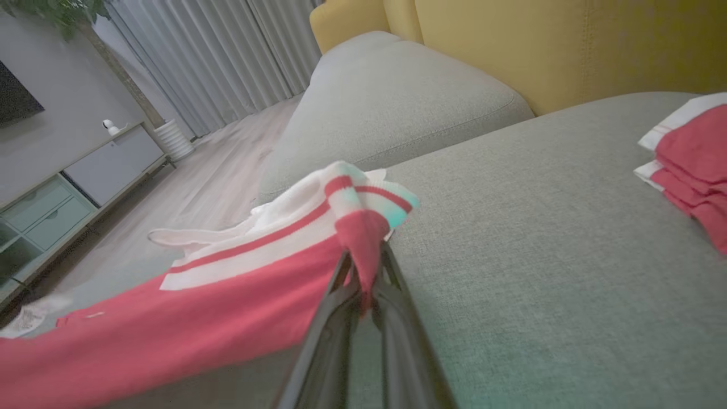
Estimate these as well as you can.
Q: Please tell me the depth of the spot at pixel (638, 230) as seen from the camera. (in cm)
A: 16.7 cm
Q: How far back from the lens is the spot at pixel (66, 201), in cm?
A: 171.9 cm
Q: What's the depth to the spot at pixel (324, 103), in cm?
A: 80.3 cm
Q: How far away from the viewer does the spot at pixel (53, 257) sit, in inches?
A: 62.1 in
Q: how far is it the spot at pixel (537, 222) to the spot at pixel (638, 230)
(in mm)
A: 56 mm
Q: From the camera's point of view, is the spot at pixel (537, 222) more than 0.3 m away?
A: nope
